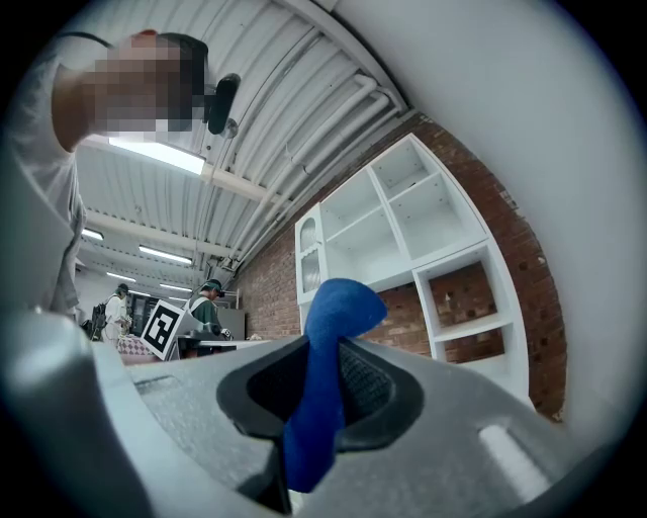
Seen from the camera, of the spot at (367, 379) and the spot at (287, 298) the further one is the spot at (287, 298).
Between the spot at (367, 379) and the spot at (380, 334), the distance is 92.5 cm.
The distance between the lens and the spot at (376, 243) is 92.5 cm.
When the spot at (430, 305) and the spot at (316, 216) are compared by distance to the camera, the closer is the spot at (430, 305).
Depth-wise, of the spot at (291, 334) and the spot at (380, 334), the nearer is the spot at (380, 334).
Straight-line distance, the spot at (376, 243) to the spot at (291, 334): 123.7 cm.
